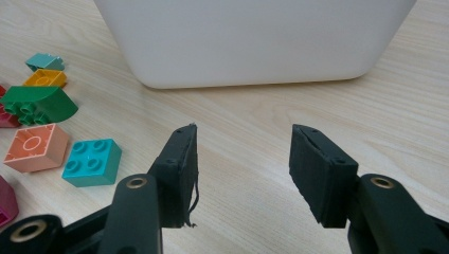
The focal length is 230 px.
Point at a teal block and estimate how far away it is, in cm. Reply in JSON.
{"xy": [91, 162], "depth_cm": 17.1}
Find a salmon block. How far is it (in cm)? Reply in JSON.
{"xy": [35, 147], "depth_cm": 17.9}
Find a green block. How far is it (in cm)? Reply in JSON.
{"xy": [36, 104], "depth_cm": 20.2}
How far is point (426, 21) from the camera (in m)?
0.29
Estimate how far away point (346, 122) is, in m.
0.20
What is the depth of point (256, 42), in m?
0.18
